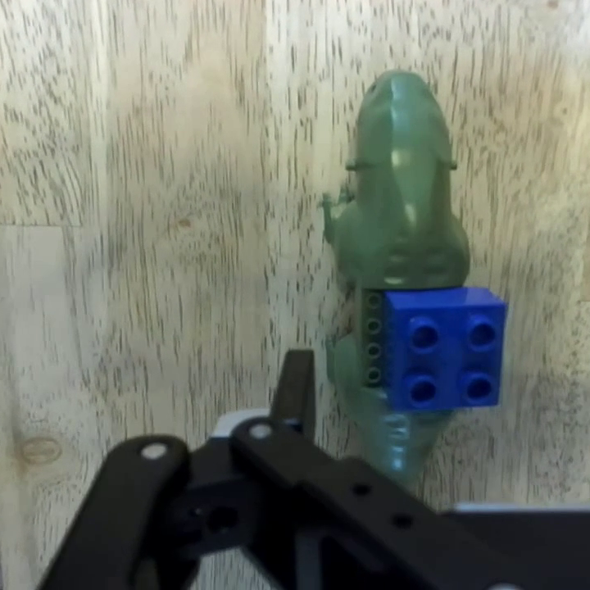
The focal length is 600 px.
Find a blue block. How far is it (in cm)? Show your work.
Position in the image: (445, 353)
Opposite edges: (439, 289), (439, 410)
Span in pixels = 410 - 289 = 121 px
Actual span ~ 3.5 cm
Distance = focal length * actual span / span in pixels = 600 * 3.5 / 121 = 17.4 cm
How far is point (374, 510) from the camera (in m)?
0.087
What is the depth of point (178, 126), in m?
0.214
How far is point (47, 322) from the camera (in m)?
0.224
